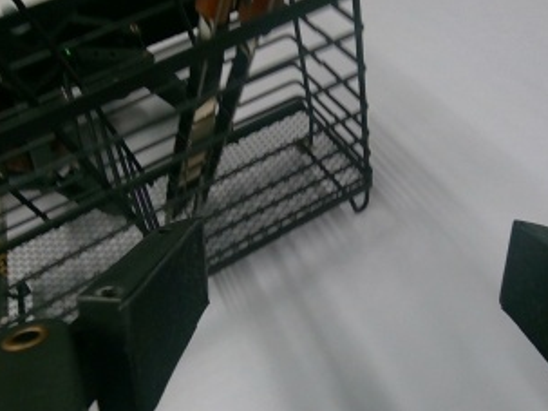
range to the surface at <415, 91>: 11 inches
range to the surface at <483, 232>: 8 inches
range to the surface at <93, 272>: 9 inches
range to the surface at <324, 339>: 7 inches
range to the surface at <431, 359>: 7 inches
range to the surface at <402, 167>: 9 inches
